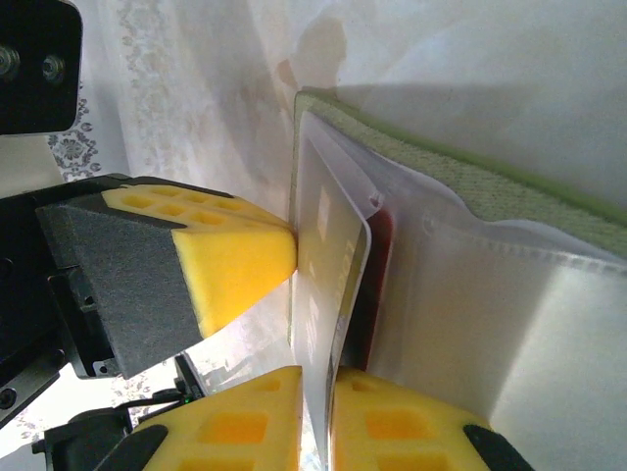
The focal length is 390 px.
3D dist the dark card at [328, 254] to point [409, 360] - 3.2cm
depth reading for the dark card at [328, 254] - 10.0cm
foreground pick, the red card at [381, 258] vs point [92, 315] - the red card at [381, 258]
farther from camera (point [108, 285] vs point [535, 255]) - point [108, 285]
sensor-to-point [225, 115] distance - 18.4cm
